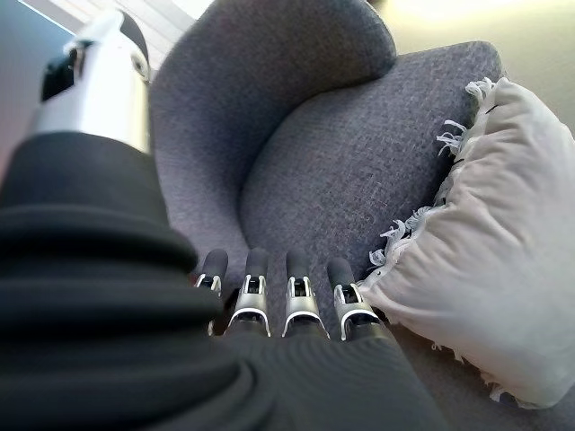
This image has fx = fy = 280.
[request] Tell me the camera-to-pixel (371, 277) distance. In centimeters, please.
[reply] 45.4 cm.
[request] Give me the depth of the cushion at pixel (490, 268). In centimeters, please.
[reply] 37.3 cm.
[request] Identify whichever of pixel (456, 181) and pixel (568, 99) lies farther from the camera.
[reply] Pixel (568, 99).
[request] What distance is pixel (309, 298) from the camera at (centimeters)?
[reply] 12.5 cm.
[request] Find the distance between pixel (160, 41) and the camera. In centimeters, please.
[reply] 164.7 cm.
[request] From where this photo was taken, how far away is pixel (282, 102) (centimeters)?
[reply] 88.5 cm.
